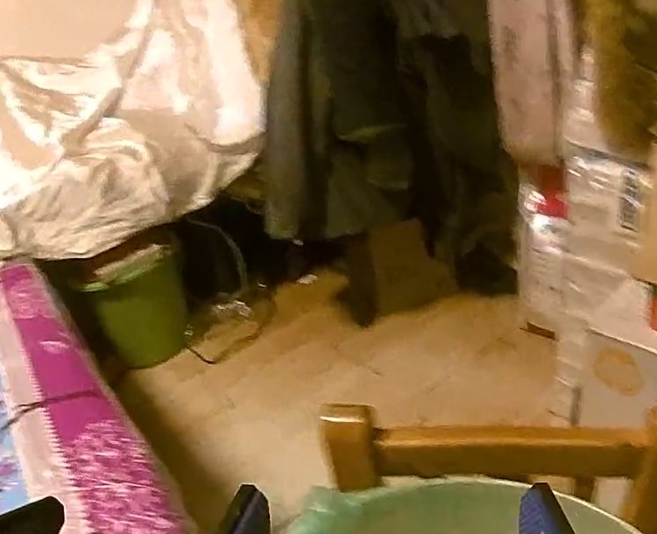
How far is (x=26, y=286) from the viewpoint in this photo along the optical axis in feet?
2.961

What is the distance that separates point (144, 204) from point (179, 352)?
0.460 meters

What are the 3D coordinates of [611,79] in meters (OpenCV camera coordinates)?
(0.403, -0.296, 0.689)

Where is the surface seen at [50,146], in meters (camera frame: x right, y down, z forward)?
(-0.762, -0.354, 1.316)

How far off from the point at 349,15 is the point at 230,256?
815 millimetres

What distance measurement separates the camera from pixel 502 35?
1032mm

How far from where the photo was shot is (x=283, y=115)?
1161 mm

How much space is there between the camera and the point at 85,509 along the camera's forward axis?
0.340 meters

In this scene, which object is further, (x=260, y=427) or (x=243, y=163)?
(x=243, y=163)

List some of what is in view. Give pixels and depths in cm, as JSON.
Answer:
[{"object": "bin", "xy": [324, 531], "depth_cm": 26.4}]

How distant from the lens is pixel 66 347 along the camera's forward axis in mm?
614

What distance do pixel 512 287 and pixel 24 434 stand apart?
1.351 meters

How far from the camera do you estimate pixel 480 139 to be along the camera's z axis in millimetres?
1149

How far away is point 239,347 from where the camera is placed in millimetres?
1510

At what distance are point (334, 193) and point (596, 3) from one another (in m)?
0.703

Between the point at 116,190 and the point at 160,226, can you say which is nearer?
the point at 116,190

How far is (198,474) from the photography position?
3.536ft

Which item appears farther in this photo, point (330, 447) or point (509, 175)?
point (509, 175)
